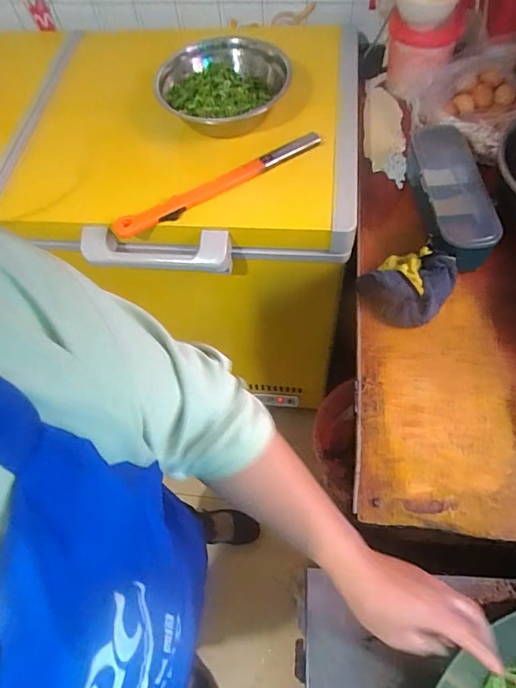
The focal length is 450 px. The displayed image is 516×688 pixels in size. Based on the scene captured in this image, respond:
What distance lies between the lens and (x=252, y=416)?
37.6 centimetres

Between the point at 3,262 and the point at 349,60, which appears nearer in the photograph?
the point at 3,262

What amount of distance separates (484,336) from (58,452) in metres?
0.615

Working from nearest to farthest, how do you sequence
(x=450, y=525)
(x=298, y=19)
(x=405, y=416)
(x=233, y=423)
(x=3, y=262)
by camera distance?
(x=3, y=262) → (x=233, y=423) → (x=450, y=525) → (x=405, y=416) → (x=298, y=19)

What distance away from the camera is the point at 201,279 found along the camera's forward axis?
892 mm

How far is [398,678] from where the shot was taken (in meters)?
0.549

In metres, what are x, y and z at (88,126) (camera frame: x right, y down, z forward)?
(-0.484, -0.622, 1.276)

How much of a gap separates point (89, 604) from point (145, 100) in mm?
1196

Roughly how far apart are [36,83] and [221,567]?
139.6 centimetres

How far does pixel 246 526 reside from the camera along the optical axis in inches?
47.88

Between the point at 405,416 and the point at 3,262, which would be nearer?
the point at 3,262

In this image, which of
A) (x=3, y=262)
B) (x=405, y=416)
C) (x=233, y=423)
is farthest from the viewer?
(x=405, y=416)

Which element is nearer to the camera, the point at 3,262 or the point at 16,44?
the point at 3,262

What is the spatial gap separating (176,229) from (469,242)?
455 millimetres

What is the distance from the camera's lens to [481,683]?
1.607 feet

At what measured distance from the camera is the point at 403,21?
31.50 inches

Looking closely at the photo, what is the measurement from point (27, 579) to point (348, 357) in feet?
2.963

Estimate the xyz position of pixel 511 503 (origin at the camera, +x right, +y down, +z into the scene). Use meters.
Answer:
(0.310, 0.195, 0.546)

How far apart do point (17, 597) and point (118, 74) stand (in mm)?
1210

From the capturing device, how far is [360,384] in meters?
0.632

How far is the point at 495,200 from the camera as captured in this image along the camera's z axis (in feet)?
2.396

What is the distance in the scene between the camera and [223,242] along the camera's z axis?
74.8 cm

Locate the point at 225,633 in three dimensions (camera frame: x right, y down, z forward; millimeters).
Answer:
(-87, 771, 1190)
